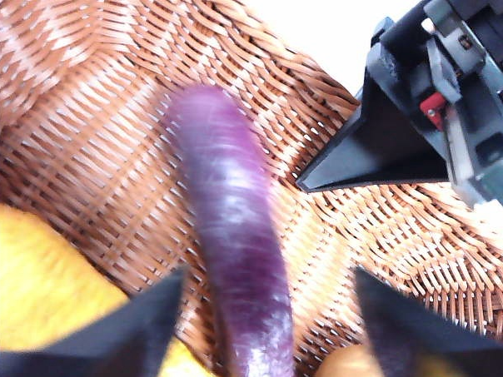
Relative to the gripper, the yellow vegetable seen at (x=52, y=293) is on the left.
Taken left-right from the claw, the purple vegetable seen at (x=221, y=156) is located two centimetres left.
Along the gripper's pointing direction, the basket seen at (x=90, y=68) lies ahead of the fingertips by eight centimetres.
